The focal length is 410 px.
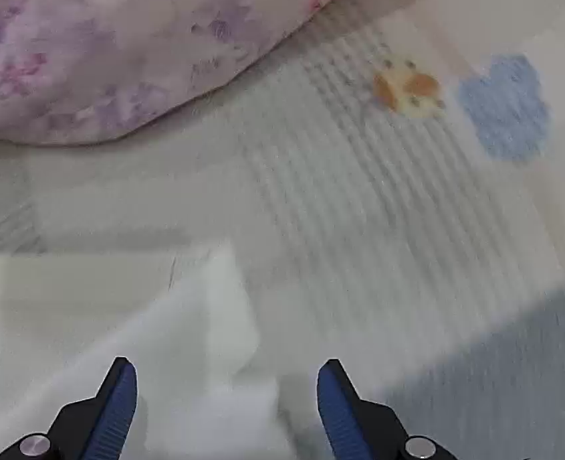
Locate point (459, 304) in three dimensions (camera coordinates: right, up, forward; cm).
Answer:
(9.0, -3.5, 19.2)

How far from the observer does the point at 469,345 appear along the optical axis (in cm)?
18.6

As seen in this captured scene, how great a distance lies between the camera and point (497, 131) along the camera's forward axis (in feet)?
0.70

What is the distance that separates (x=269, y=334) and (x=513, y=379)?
132mm

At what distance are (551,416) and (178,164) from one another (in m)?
0.25

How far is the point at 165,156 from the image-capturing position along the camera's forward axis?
219mm

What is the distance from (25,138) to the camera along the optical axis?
0.22 metres

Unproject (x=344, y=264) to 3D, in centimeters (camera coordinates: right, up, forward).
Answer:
(3.1, -1.6, 20.2)

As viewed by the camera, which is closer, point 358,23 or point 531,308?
point 531,308

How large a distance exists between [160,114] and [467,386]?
0.22 metres

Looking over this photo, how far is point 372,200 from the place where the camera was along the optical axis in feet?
0.68

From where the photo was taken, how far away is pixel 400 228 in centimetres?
20.5

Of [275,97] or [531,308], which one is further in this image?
[275,97]

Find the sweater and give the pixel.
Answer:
(23,351)

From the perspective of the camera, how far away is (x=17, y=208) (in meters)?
0.20

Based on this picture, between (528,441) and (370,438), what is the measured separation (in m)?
0.16

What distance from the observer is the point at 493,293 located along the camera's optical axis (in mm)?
192
